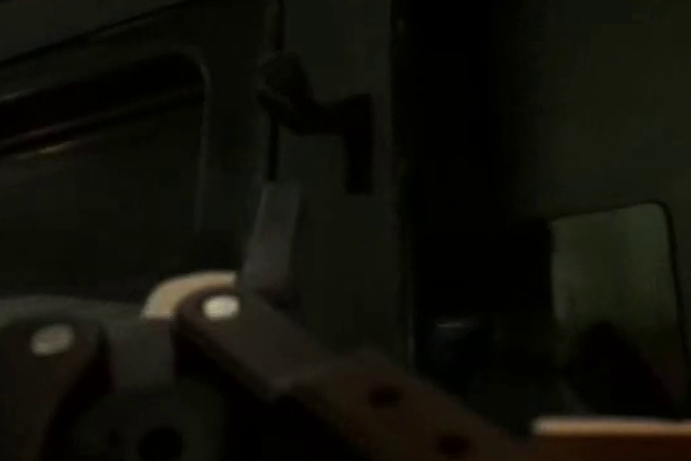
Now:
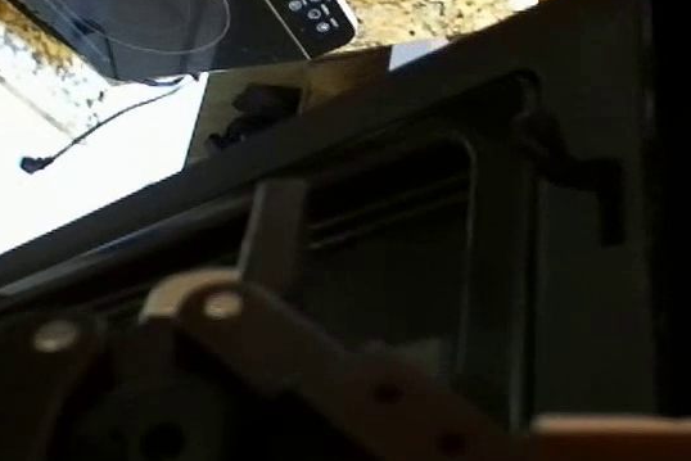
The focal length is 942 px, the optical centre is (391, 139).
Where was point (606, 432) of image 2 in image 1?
on the gripper
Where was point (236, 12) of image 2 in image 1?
out of view
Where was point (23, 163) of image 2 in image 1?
out of view
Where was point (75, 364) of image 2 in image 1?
on the gripper
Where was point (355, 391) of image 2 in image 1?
on the gripper
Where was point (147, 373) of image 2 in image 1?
on the gripper
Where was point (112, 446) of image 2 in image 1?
on the gripper
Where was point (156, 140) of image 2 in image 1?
out of view
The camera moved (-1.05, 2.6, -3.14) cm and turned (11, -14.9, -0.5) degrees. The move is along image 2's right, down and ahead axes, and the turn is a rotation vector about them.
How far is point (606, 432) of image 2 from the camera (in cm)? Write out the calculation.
In image 1: it moves with the camera, so can't triangulate
Estimated depth ≈ 9.7 cm
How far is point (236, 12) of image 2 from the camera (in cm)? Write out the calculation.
In image 1: out of view, so can't triangulate
Estimated depth ≈ 107.6 cm
